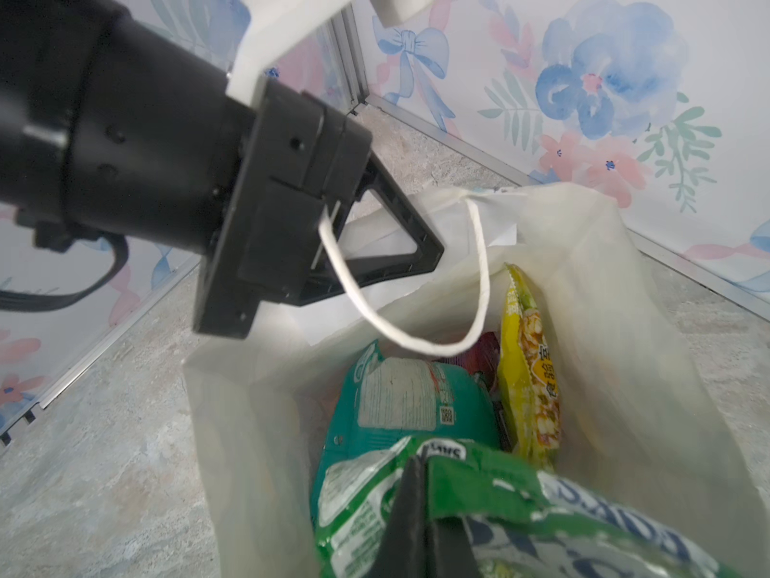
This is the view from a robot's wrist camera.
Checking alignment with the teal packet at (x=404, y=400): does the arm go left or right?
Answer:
Left, no doubt.
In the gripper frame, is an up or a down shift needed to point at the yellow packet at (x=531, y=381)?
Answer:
Move down.
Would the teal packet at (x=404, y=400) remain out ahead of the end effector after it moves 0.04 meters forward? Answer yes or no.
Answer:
yes
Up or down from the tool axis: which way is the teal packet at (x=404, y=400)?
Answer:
You'd move down.
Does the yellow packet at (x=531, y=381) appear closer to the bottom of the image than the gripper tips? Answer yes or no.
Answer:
No.
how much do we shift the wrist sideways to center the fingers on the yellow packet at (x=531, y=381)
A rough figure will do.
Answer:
Close to 7 centimeters to the right.
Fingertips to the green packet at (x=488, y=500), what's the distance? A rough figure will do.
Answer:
Around 3 centimeters, I'd say.
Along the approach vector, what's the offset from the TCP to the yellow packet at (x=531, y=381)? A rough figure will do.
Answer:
Still 9 centimeters.
